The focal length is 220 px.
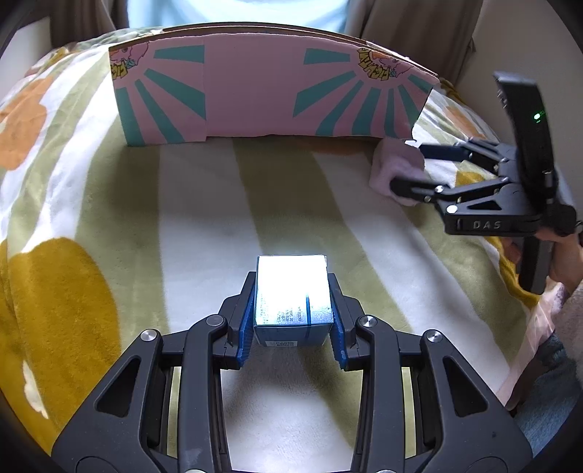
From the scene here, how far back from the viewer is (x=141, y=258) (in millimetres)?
119

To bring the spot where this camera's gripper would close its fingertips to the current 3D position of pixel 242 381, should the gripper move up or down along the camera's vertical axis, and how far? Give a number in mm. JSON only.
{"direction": "down", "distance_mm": 49}

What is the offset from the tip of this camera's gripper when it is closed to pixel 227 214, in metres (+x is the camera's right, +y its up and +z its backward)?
(-0.045, 0.040, -0.023)

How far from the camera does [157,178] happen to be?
0.500 ft

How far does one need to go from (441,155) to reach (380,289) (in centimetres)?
16.2

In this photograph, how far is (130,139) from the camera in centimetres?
15.9

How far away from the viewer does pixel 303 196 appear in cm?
17.8

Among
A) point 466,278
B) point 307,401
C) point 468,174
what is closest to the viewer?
point 307,401

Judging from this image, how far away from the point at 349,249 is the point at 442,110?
0.564 meters

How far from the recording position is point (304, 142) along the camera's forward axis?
0.704 feet

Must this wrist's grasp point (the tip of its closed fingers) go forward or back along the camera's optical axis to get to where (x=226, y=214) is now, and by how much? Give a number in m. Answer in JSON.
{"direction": "forward", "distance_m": 0.023}

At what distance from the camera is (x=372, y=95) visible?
179mm

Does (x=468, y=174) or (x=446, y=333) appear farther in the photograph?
(x=468, y=174)

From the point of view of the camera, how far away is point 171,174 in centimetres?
15.8

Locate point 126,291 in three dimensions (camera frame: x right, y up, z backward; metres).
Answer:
(-0.101, -0.042, -0.104)

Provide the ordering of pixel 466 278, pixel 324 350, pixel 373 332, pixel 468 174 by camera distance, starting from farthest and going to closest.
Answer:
1. pixel 468 174
2. pixel 466 278
3. pixel 324 350
4. pixel 373 332

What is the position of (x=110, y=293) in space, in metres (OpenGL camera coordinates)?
(-0.111, -0.044, -0.099)

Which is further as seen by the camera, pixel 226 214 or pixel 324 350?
pixel 226 214

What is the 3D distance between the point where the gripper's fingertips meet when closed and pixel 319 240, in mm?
41

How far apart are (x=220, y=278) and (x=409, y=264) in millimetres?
140

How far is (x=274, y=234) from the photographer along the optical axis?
0.507 ft

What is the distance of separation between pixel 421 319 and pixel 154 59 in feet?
0.896

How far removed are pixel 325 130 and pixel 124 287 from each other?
21.1 centimetres

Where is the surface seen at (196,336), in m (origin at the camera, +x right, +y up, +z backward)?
(-0.033, -0.040, -0.066)

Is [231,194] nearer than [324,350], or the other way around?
[324,350]

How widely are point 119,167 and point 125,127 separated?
38 mm

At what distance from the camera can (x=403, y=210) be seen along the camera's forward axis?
0.634 ft
